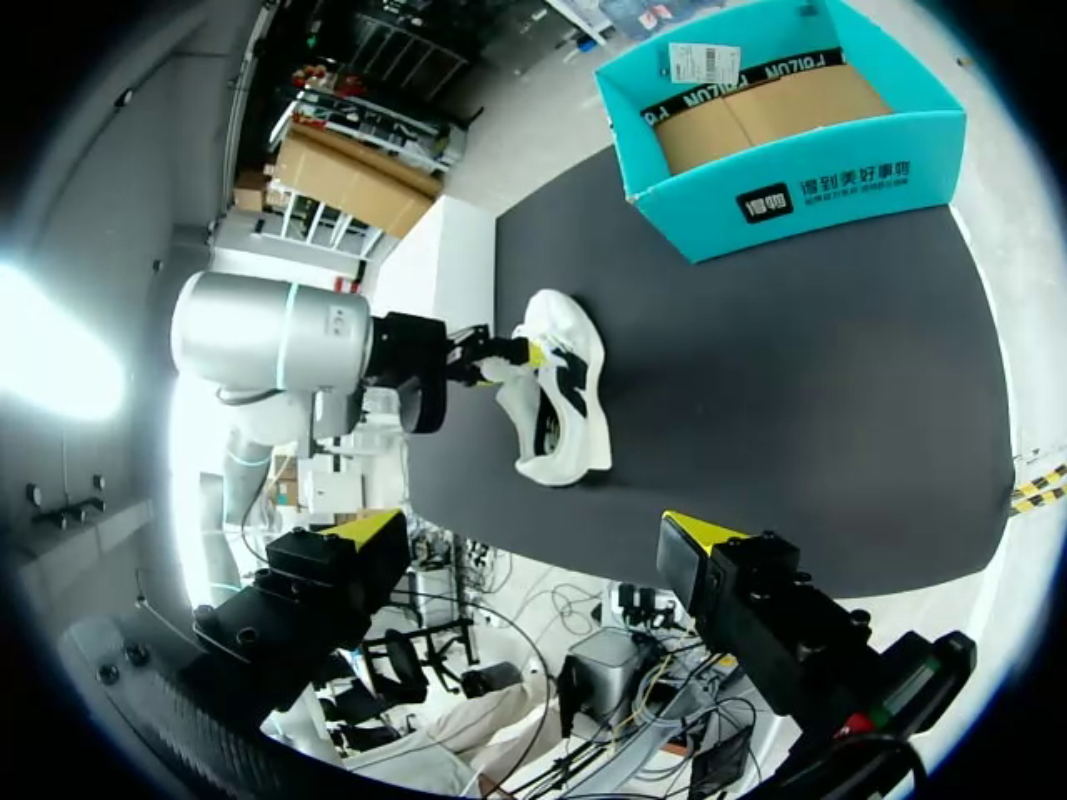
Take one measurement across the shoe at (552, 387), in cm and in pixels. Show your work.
Real span: about 13.3 cm
Opposite edges: (498, 391), (596, 385)
Span in the image = sqrt((596 - 498)^2 + (391 - 385)^2) = 98 px
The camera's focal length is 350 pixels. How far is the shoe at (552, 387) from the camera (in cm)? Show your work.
Depth = focal length * real span / span in the image = 350 * 13.3 / 98 = 47.5 cm
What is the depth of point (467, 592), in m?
1.905
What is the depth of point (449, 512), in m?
0.748
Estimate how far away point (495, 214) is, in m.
2.239
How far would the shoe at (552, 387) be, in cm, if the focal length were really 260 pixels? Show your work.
Depth = focal length * real span / span in the image = 260 * 13.3 / 98 = 35.3 cm
